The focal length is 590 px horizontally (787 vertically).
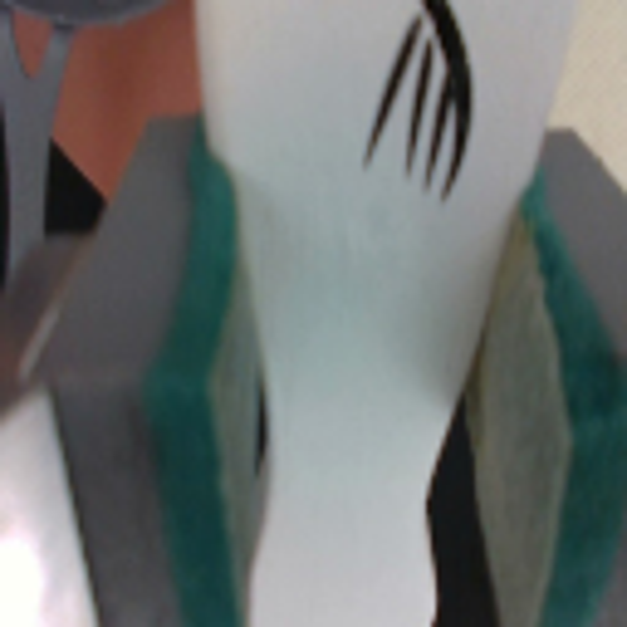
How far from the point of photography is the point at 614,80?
24.0 centimetres

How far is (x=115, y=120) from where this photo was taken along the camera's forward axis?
0.21 meters

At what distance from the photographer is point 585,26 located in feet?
0.76

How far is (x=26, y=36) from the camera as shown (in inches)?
8.04

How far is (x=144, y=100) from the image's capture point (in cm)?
21.4

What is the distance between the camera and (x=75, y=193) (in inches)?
9.18

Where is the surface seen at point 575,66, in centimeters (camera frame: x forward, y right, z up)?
(23.6, 10.3, 7.4)

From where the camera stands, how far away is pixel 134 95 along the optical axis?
0.700ft

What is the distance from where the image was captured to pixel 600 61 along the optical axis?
23.7 centimetres

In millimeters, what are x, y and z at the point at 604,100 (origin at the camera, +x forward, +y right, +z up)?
(242, 117, 66)

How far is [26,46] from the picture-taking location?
0.20 m

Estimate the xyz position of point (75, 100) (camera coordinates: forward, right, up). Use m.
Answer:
(0.212, -0.083, 0.058)
